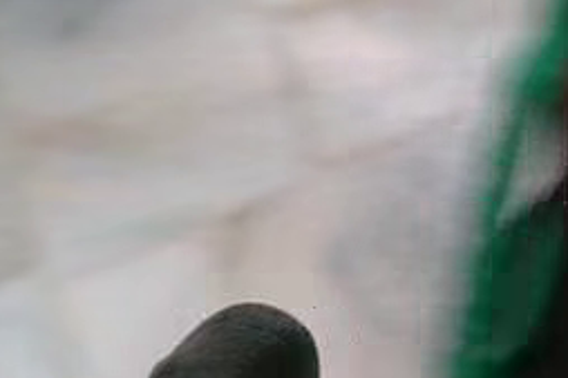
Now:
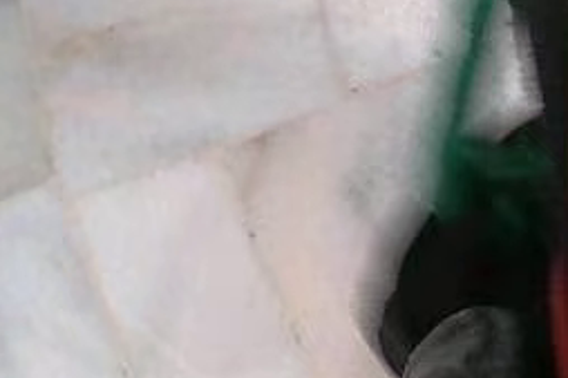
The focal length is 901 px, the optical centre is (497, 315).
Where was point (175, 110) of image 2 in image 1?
[153, 192]
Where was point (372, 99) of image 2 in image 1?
[346, 169]
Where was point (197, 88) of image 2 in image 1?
[174, 169]
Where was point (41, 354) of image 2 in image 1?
out of view
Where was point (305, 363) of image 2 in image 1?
out of view
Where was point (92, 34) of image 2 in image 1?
[67, 123]
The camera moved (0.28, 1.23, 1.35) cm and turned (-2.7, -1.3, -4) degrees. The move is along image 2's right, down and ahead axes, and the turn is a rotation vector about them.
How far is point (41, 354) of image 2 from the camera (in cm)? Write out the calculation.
In image 1: out of view, so can't triangulate
Depth ≈ 74.2 cm
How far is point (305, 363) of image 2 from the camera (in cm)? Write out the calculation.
In image 1: out of view, so can't triangulate
Depth ≈ 70.9 cm
